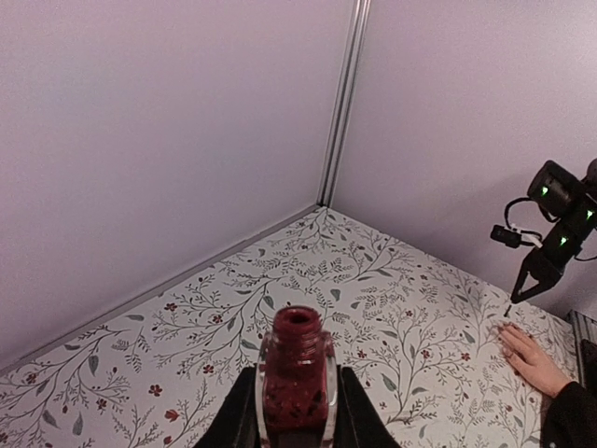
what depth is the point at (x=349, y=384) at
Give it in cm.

7.5 cm

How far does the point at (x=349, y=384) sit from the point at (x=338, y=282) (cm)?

49.8 cm

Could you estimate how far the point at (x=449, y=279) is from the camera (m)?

0.614 m

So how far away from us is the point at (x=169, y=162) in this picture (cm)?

43.7 cm

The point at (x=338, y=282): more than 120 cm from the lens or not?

No

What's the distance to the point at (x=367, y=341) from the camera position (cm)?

44.7 cm

